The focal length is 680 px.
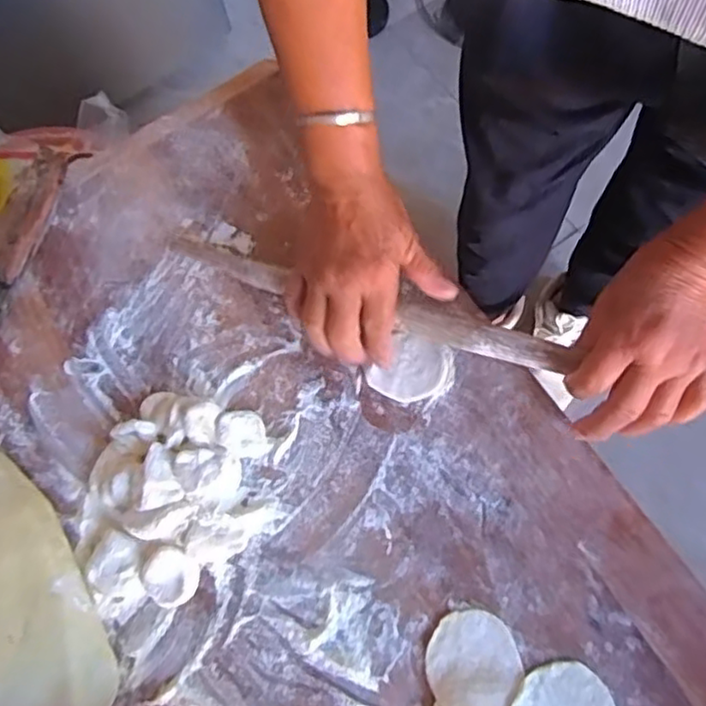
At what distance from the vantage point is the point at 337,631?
470mm

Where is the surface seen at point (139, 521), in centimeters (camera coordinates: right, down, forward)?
(-14.6, 11.4, 47.8)

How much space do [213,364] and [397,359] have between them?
14.3 cm

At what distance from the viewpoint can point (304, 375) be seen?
1.717ft

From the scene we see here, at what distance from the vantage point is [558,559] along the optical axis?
47.1 cm

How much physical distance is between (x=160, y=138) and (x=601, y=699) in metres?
0.550

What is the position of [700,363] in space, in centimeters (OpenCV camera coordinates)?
(22.3, 0.6, 43.0)

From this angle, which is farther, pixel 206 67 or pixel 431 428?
pixel 206 67

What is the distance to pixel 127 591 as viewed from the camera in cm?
48.3

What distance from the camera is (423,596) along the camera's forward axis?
471mm

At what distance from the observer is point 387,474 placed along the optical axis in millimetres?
497

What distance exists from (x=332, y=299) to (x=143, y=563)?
224 mm

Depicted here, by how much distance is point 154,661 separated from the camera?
0.473 meters

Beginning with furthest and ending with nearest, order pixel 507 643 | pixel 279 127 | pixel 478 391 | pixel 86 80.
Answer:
1. pixel 86 80
2. pixel 279 127
3. pixel 478 391
4. pixel 507 643

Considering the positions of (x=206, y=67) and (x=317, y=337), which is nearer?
(x=317, y=337)

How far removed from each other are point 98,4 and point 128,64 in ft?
0.378

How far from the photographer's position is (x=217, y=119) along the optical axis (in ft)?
1.966

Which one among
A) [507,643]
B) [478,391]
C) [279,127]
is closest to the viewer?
[507,643]

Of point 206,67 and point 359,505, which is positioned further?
point 206,67

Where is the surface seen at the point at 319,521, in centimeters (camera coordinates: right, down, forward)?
(-2.4, 11.8, 49.1)

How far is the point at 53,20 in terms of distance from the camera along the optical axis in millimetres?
1150

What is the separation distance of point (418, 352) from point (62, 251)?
31.1cm

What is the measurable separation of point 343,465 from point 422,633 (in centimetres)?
12.3
